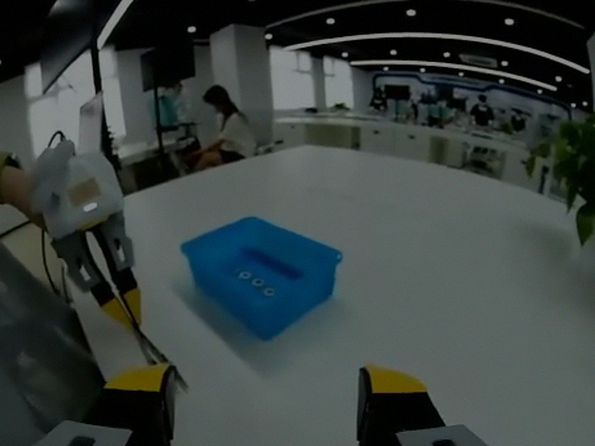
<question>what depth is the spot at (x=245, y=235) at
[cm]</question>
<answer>39.3 centimeters</answer>
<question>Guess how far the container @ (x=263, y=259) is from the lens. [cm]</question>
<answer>37.9 centimeters</answer>
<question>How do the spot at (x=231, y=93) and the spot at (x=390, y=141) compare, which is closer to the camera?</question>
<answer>The spot at (x=390, y=141)</answer>
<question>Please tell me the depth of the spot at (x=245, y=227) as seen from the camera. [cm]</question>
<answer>38.9 centimeters</answer>
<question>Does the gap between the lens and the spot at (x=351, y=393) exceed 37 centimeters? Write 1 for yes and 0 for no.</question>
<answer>0</answer>
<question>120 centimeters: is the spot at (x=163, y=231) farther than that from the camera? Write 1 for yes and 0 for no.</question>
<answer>0</answer>
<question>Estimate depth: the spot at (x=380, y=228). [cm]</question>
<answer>47.2 centimeters</answer>
